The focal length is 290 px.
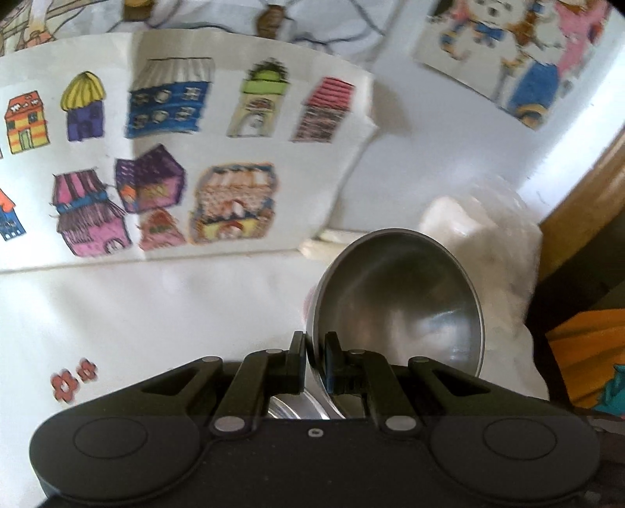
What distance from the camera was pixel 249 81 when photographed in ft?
0.527

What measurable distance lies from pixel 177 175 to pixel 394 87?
0.617 ft

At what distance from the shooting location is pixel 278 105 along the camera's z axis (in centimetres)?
18.5

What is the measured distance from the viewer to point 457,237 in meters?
0.254

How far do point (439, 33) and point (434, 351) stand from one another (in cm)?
23.7

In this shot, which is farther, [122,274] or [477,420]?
[122,274]

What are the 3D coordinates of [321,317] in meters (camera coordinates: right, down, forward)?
(0.003, 0.026, 0.155)

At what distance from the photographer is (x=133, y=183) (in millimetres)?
193

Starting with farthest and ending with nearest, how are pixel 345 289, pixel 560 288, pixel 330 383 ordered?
pixel 560 288
pixel 345 289
pixel 330 383

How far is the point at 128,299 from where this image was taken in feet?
0.800

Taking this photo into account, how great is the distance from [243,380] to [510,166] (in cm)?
42.5

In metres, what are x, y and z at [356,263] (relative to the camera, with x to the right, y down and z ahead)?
(0.023, -0.004, 0.163)

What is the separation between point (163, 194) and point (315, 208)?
15.0cm

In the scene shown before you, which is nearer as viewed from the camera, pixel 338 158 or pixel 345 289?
pixel 345 289

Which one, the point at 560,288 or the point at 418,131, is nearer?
the point at 418,131

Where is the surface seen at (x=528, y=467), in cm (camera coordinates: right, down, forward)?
(4.3, 4.0, 3.6)

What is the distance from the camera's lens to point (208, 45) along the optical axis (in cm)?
12.9

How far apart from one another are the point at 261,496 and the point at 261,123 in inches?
8.56

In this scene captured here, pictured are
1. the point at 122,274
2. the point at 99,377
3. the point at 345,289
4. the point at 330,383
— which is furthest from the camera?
the point at 122,274

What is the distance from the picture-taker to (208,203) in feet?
0.801

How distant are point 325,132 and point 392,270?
0.416 ft

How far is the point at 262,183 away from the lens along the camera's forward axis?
0.813ft

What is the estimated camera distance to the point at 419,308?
7.28 inches
